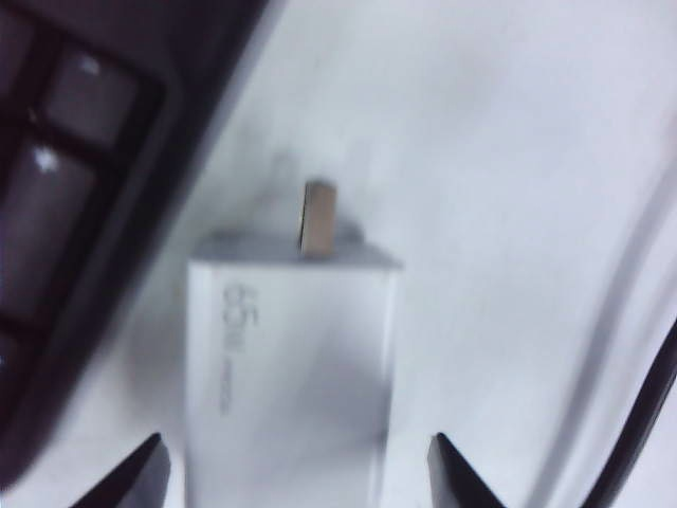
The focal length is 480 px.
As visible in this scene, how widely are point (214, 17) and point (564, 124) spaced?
0.305 feet

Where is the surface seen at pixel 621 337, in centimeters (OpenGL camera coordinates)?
(8.5, -2.6, -14.9)

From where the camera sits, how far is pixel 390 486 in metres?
0.14

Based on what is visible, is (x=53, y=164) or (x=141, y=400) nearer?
(x=53, y=164)

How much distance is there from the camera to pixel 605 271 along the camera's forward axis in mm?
143

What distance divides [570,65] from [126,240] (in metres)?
0.12

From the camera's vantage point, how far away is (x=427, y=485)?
0.14 m

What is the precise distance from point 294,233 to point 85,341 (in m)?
0.06

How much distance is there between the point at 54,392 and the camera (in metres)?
0.11

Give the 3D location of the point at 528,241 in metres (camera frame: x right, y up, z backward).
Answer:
(0.052, 0.003, -0.135)

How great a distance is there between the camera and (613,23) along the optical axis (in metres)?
0.13

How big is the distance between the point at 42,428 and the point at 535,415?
0.442ft

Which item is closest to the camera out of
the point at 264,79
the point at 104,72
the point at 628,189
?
the point at 104,72

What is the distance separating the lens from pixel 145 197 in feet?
0.35

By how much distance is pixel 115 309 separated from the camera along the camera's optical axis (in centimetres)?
11.4

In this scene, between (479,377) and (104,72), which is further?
(479,377)

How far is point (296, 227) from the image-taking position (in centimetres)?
11.9

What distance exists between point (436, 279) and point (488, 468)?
2.53 inches

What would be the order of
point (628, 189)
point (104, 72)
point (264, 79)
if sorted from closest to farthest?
point (104, 72) < point (264, 79) < point (628, 189)

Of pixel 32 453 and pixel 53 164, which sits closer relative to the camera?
pixel 53 164

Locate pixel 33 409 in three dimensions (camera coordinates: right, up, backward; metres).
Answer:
(-0.071, -0.035, -0.109)

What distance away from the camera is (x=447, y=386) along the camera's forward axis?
139 mm
